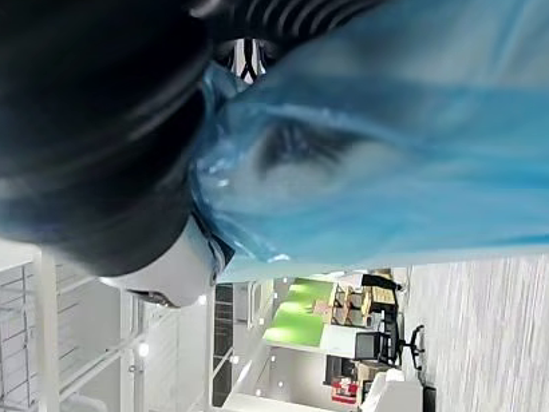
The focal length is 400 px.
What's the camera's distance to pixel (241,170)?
About 85 millimeters from the camera.
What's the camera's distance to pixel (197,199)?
About 89 millimeters from the camera.
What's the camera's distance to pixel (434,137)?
About 82 millimeters from the camera.
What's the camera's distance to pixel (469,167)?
About 94 millimeters from the camera.
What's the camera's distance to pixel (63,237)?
About 70 millimeters from the camera.
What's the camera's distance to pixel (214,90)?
About 77 millimeters from the camera.
